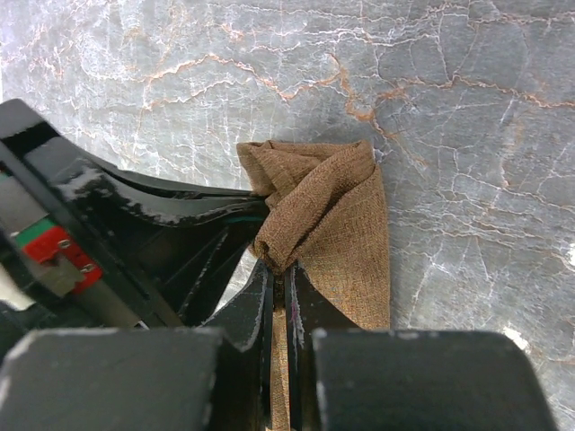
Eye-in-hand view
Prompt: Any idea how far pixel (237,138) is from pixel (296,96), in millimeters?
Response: My estimate is 51 millimeters.

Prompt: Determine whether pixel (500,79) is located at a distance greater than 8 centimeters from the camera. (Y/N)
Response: Y

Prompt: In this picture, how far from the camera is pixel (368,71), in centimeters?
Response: 17.0 centimeters, roughly.

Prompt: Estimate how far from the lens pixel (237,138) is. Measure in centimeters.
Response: Maybe 22.7 centimeters.

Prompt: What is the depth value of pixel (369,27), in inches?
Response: Around 6.5 inches.

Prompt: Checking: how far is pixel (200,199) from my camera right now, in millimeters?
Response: 145 millimeters.

